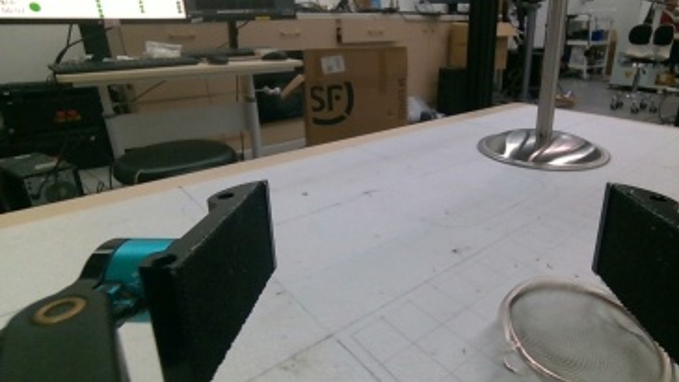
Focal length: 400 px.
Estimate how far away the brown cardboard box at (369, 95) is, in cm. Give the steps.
True span ≈ 49.6 cm
Opposite edges: (306, 97), (407, 94)
Span in pixels = sqrt((407 - 306)^2 + (97 - 94)^2) = 101 px
Depth = focal length * true span / span in pixels = 400 * 49.6 / 101 = 196.4 cm
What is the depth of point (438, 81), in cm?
338.4
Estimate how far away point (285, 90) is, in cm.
200.9
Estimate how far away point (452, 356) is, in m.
0.18
